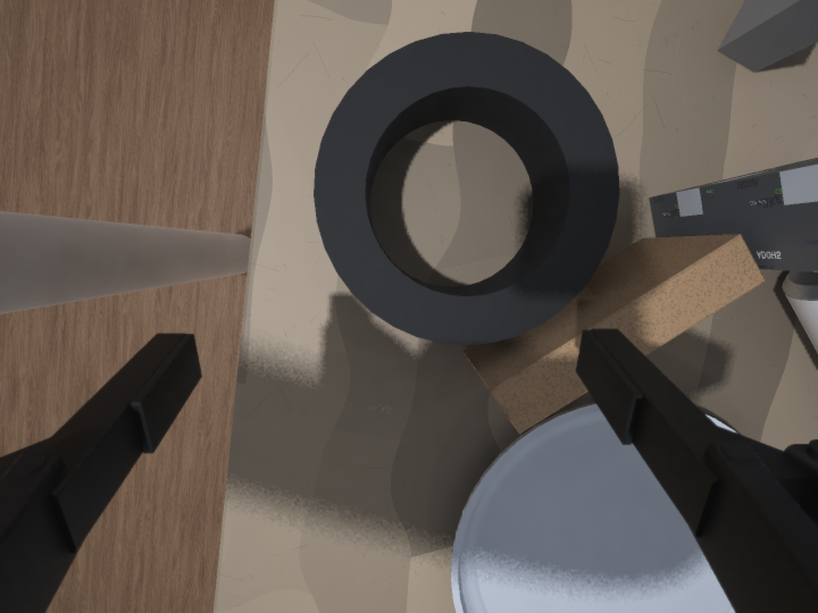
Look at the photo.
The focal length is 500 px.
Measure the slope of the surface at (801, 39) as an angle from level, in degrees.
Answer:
About 90°.
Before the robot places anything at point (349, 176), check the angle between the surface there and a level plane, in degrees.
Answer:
About 0°.
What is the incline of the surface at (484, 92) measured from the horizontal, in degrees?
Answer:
About 88°.
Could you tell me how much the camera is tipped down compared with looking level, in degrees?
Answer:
About 83°.
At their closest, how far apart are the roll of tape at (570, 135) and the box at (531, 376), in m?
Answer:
About 0.004 meters.
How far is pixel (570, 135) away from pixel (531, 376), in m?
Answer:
About 0.089 meters.
